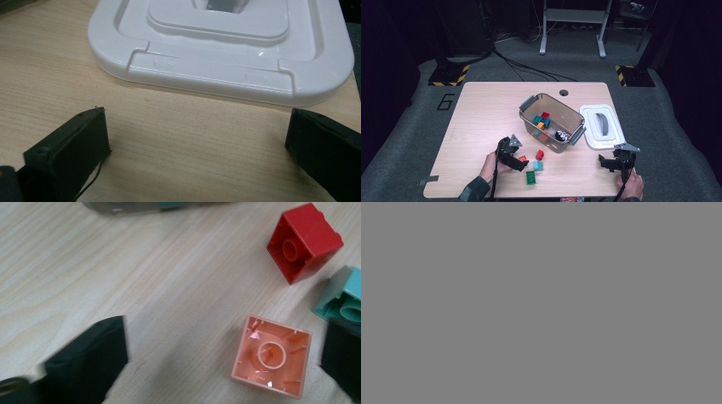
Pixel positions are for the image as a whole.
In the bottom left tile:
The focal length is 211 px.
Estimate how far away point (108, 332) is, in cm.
7.4
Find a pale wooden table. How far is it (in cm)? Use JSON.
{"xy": [145, 295], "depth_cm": 13.3}
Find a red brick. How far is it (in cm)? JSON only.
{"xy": [304, 242], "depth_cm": 10.9}
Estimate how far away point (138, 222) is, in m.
0.151
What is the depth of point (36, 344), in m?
0.124
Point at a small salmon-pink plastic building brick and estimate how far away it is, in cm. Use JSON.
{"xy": [270, 355], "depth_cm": 11.3}
